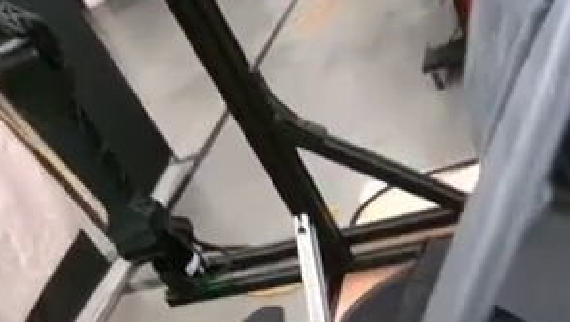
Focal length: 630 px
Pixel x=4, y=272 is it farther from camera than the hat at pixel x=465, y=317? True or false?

true

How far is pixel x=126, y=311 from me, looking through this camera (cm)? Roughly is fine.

~267 cm

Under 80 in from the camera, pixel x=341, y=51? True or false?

false

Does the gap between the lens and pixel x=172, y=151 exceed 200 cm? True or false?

true

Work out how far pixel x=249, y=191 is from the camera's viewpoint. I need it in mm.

~2932 mm

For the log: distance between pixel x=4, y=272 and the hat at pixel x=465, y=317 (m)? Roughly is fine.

~2.57 m

